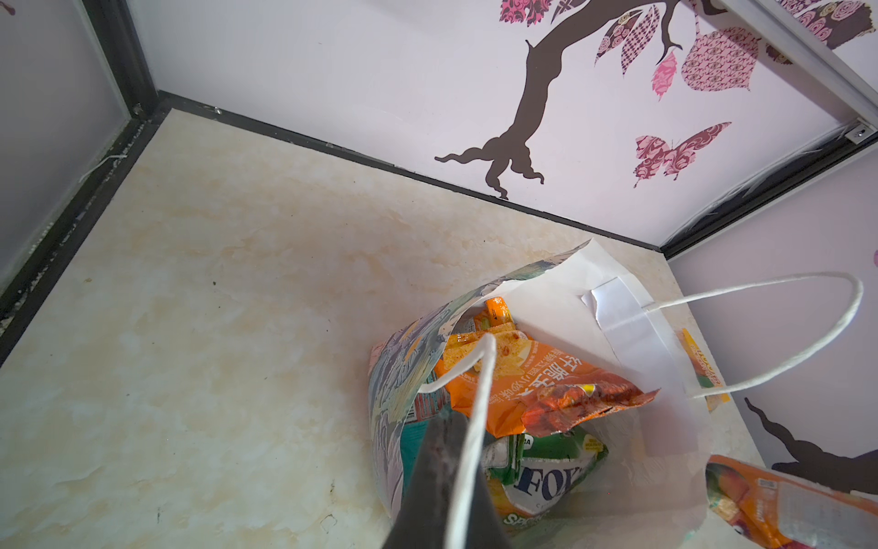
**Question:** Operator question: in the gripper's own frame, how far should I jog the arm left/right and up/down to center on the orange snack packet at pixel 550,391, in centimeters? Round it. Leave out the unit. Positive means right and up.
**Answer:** +7, -8

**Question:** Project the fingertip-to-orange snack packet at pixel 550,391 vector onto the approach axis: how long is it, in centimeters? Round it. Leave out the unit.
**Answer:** 9

